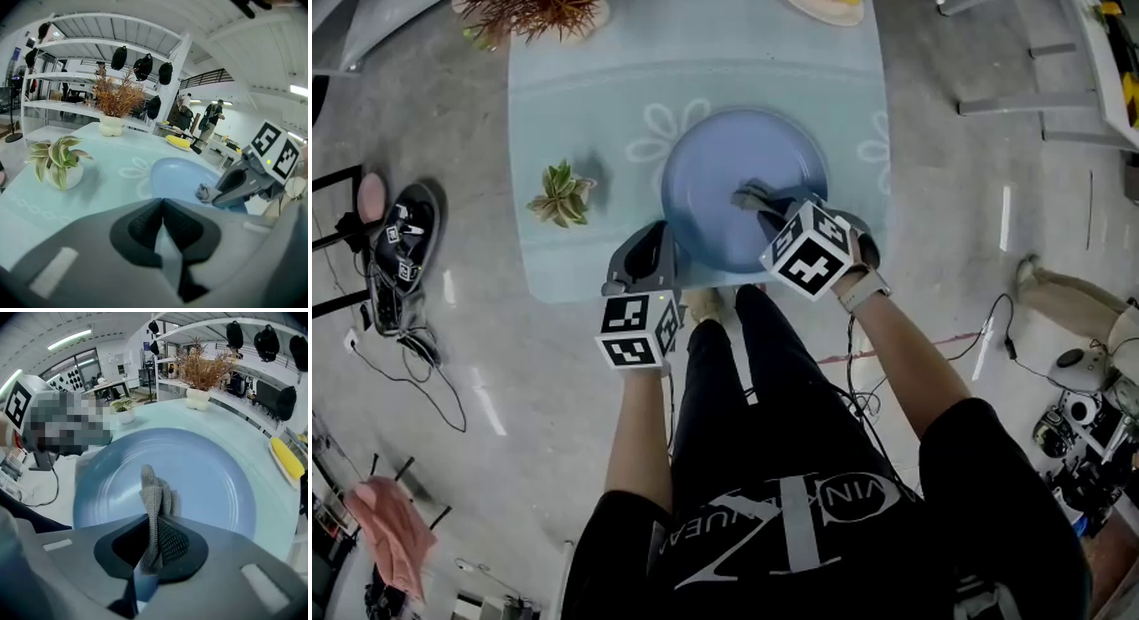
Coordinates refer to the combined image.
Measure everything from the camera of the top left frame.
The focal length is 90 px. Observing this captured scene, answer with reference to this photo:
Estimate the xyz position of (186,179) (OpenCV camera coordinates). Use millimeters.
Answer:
(91, 72, 238)

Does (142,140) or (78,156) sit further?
(142,140)

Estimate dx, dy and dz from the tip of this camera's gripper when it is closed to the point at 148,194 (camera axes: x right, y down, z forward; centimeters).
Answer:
(-2.6, 2.6, 5.7)

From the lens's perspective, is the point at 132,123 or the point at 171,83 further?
the point at 171,83

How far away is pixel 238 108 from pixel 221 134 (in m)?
1.450

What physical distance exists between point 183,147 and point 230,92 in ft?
14.562

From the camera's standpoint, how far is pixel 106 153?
24.3cm

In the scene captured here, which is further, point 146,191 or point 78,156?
point 146,191

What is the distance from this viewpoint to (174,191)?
0.186 m

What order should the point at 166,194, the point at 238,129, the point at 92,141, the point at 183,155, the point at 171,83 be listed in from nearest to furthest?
the point at 166,194, the point at 92,141, the point at 183,155, the point at 171,83, the point at 238,129

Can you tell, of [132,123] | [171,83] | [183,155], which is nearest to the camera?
[183,155]

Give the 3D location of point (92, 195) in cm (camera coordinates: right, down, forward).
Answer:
(-9.9, 6.7, 12.5)

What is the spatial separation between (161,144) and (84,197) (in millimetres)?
403

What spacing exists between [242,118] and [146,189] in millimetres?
4770

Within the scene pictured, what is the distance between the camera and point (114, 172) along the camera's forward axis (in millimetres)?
191

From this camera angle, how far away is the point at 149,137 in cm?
52.2

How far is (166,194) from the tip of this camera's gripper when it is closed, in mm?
66

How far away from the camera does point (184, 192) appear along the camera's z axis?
19.1 cm

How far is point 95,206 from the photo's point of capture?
112mm

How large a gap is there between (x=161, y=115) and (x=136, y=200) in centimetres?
143.4

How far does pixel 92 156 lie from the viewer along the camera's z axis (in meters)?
0.209

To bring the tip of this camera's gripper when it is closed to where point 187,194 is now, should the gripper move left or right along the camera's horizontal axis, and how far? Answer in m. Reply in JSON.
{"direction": "right", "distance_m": 0.060}

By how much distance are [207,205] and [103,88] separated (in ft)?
1.489

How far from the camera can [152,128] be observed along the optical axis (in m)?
1.088

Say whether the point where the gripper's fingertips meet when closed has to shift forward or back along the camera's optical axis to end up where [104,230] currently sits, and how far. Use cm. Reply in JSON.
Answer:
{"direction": "back", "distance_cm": 6.7}

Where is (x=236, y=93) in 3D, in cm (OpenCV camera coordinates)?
(326.9, -246.5, 240.8)

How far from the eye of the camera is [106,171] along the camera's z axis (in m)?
0.184
